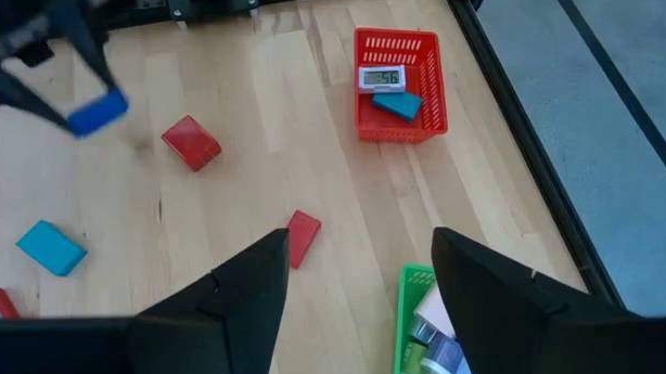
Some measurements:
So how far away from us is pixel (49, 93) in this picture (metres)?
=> Somewhere near 0.469 metres.
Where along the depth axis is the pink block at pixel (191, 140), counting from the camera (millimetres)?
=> Approximately 432 millimetres.
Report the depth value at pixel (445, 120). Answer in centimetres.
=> 42.0 centimetres from the camera.
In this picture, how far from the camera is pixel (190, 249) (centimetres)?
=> Somewhere near 41.6 centimetres.
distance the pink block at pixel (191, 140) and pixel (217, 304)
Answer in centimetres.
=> I get 40.8 centimetres.
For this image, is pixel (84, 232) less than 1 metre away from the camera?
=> yep
